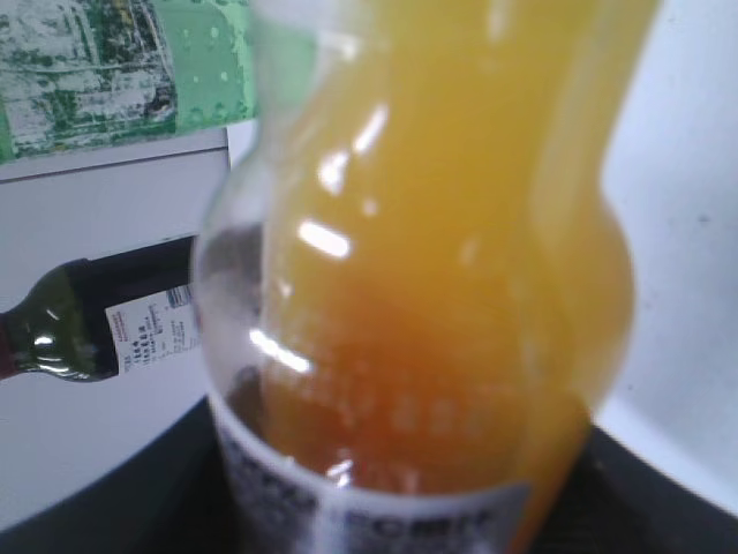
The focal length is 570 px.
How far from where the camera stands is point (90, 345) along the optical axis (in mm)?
260

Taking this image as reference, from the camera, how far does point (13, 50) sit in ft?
0.62

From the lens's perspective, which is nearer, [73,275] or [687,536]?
[687,536]

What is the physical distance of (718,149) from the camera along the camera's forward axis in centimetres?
15.4

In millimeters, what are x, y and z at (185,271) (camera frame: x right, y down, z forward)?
(-90, 7, 278)

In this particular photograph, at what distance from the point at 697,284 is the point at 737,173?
0.112ft

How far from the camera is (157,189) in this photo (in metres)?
0.43

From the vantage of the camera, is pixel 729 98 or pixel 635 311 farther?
pixel 635 311

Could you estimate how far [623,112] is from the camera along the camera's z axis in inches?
6.81

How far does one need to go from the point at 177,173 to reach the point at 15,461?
0.30 metres

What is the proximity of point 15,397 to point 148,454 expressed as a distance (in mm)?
497

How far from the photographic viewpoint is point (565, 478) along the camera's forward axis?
0.281 feet

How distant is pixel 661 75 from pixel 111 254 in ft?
0.80

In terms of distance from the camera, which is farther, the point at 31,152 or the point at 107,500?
the point at 31,152

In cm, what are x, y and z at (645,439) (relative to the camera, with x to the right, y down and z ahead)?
(9.4, 6.2, 19.5)

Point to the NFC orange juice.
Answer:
(427, 266)

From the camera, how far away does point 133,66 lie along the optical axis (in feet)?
0.69

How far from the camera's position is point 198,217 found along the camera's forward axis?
1.517ft
